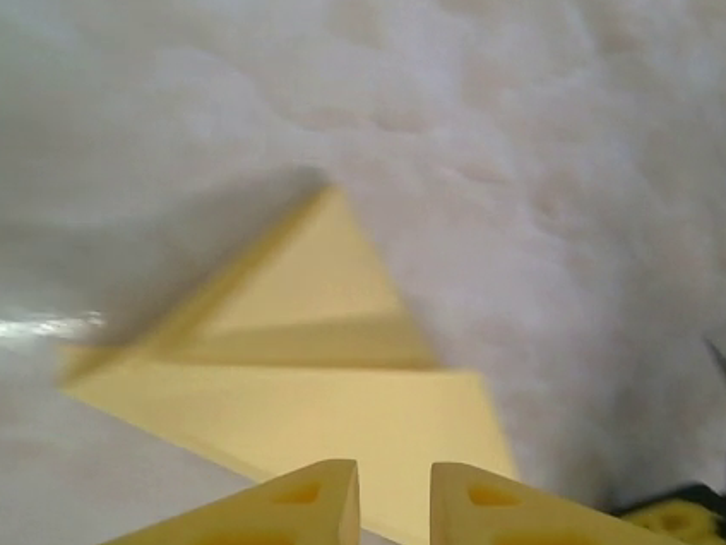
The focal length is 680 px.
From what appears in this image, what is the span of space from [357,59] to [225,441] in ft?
0.36

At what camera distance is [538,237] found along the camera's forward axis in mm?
240

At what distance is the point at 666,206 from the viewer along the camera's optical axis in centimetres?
29.5

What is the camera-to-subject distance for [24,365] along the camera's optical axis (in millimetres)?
140

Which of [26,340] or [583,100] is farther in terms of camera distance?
[583,100]

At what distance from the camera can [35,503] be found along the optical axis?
0.14m

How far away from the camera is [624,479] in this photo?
0.27 m

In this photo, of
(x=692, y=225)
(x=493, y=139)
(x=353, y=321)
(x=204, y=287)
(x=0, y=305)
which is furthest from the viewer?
(x=692, y=225)

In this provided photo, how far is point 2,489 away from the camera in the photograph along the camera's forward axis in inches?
5.44

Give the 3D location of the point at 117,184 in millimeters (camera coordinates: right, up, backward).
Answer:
(-54, 20, -151)

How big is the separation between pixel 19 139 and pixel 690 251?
11.06 inches

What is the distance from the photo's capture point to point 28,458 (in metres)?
0.14

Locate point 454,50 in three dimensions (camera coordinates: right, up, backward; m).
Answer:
(0.030, 0.072, -0.215)

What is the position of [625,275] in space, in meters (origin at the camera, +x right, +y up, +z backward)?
(0.109, -0.001, -0.275)

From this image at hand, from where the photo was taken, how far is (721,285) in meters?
0.33

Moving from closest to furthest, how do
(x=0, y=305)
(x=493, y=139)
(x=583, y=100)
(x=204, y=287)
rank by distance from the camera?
(x=0, y=305) < (x=204, y=287) < (x=493, y=139) < (x=583, y=100)

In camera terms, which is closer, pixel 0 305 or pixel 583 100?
pixel 0 305

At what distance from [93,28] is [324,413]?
107mm

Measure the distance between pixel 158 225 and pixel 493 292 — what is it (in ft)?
0.38

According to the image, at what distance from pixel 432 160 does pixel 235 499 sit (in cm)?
14.8

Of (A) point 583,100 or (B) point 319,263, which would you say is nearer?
(B) point 319,263

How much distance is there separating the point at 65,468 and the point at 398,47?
5.62 inches

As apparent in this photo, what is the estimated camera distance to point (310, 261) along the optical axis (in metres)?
0.18
